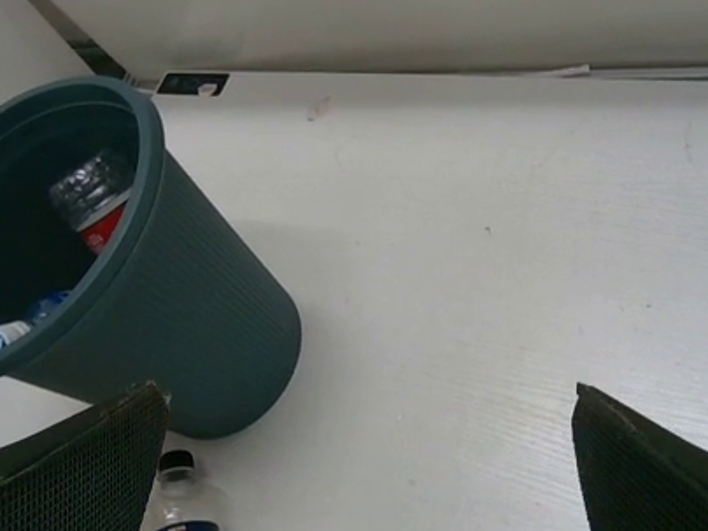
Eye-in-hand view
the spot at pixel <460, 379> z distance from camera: 533 mm
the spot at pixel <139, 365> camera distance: 465 mm
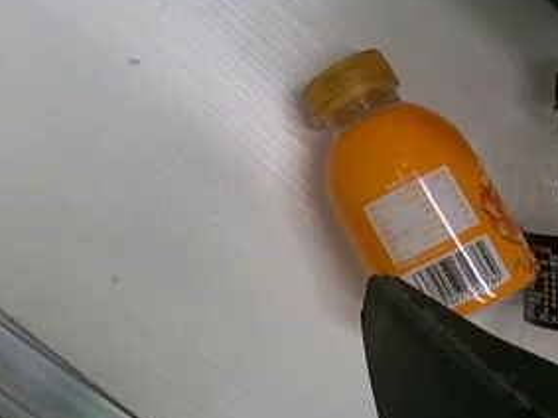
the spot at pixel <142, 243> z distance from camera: 366 mm
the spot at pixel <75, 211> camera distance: 360 mm
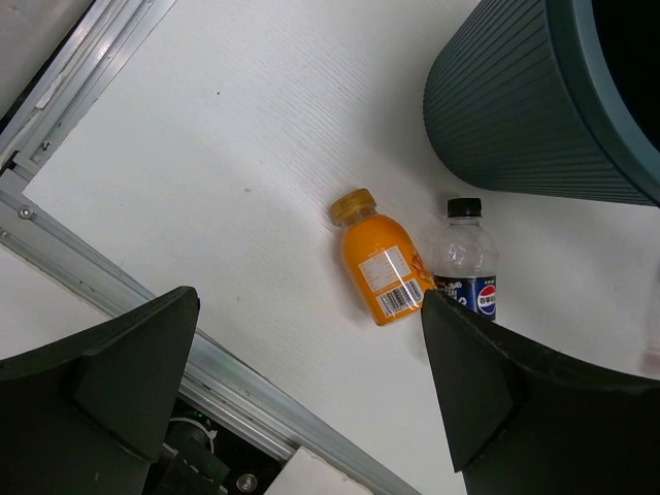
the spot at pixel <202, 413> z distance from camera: 404 mm
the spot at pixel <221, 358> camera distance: 399 mm
